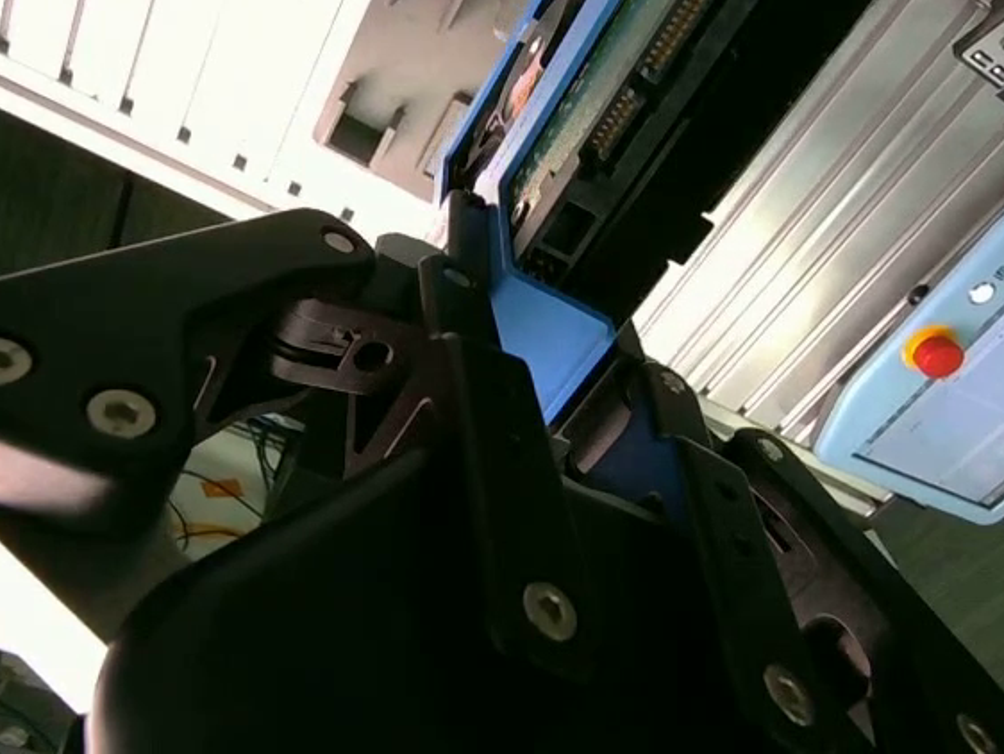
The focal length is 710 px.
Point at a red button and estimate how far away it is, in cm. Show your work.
Pixel: (938, 356)
Edge pixels: (923, 341), (954, 373)
Size in the image = sqrt((954 - 923)^2 + (373 - 341)^2) = 45 px
Physical size: about 3.1 cm
Distance from the camera = focal length * physical size / size in the image = 710 * 3.1 / 45 = 48.9 cm
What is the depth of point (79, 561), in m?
0.07
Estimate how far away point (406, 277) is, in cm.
12.1
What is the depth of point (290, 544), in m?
0.07
